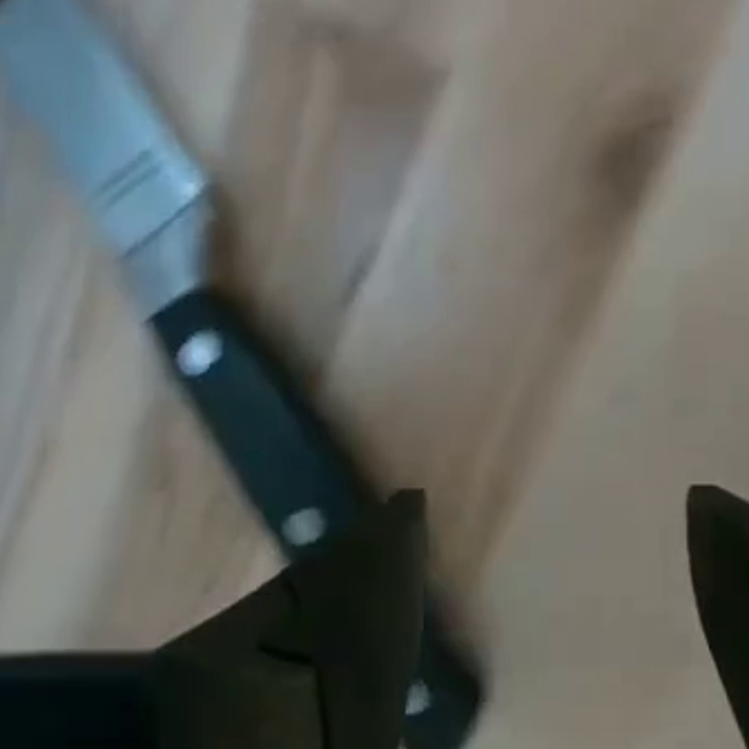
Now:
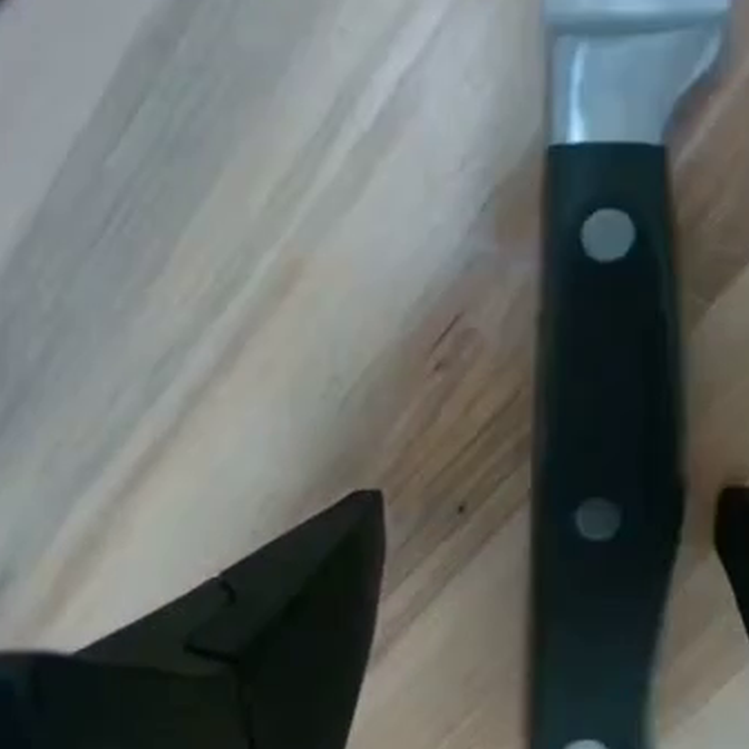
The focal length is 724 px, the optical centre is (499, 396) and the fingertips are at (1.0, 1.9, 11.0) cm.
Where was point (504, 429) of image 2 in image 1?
[221, 519]
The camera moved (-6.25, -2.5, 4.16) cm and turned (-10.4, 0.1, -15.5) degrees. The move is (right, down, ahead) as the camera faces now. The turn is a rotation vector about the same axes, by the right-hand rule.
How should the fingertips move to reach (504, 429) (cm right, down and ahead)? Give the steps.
Match in image 1: (221, 519)
Lens distortion: small
With the camera's turn undone = (221, 519) rotated by (10.4, -0.1, 15.5) degrees = (216, 310)
Parallax in x = 216 − 504 = -288 px
Pixels from centre = 216 − 499 = -283 px
Depth = (focal length × move right − pixels from centre × move ahead) / parallax = (724 × (-6.25) − (-283) × 4.16) / (-288) = (-4525 − (-1177.28)) / (-288) = -3347.72 / (-288) = 11.6 cm
Right of the camera = (x − centre x) × depth / focal length = (504 − 499) × 11.6 / 724 = 0.1 cm
Down from the camera = (y − centre y) × depth / focal length = (429 − 396) × 11.6 / 724 = 0.5 cm
From the fingertips = (right, down, depth) − fingertips = (0.1, 0.5, 11.6) − (1.0, 1.9, 11.0) = (-0.9, -1.4, 0.6) cm
Would closing now pinch that exact spot? maybe
